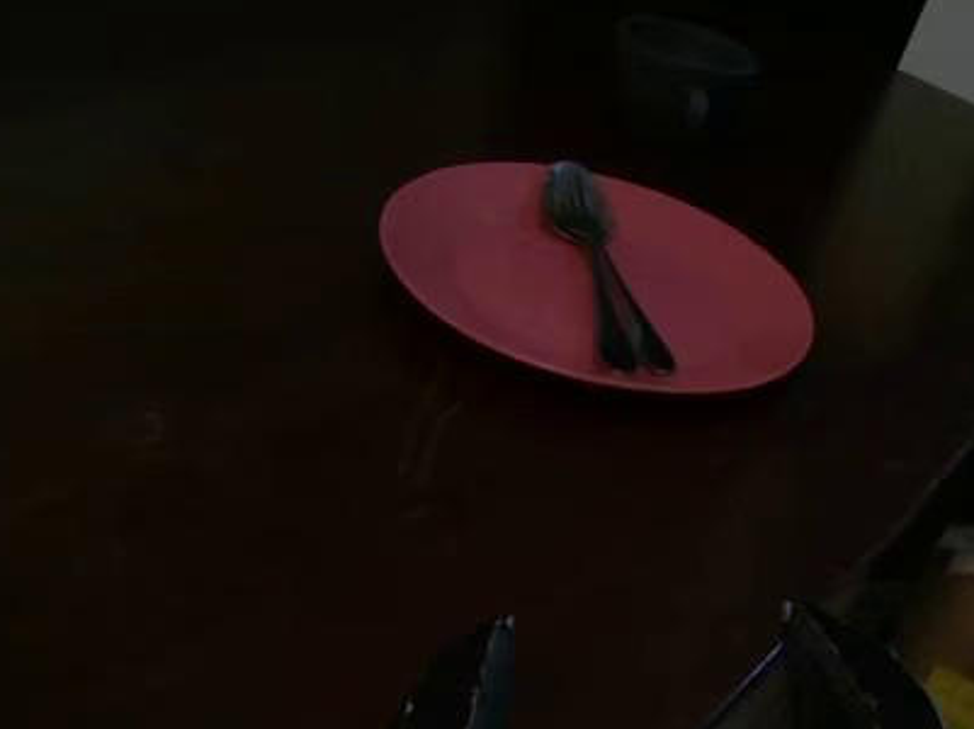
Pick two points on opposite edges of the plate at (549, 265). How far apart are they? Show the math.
Real size ≈ 21.0 cm
Opposite edges: (383, 218), (810, 340)
Size in pixels = √((810 − 383)² + (340 − 218)²) = 444 px
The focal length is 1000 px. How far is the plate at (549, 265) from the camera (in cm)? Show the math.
Distance = focal length × real size ÷ size in pixels = 1000 × 21.0 ÷ 444 = 47.3 cm
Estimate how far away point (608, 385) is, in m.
0.41
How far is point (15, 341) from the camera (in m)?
0.37
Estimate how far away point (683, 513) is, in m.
0.38
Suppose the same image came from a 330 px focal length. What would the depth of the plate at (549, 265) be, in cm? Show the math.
Distance = focal length × real size ÷ size in pixels = 330 × 21.0 ÷ 444 = 15.6 cm
